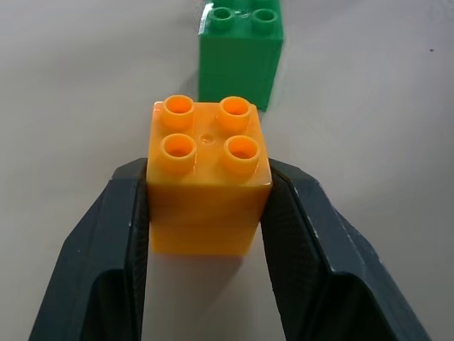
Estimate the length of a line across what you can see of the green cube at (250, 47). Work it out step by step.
Physical span: about 3.1 cm
Edges: (199, 39), (281, 52)
Span in the image = sqrt((281 - 199)^2 + (52 - 39)^2) = 83 px
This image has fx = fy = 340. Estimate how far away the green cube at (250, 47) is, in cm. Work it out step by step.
Depth = focal length * physical span / span in the image = 340 * 3.1 / 83 = 12.7 cm
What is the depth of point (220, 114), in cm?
9.2
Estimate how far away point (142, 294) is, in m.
0.072
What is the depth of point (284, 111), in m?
0.150
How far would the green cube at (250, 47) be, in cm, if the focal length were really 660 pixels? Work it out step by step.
Depth = focal length * physical span / span in the image = 660 * 3.1 / 83 = 24.7 cm
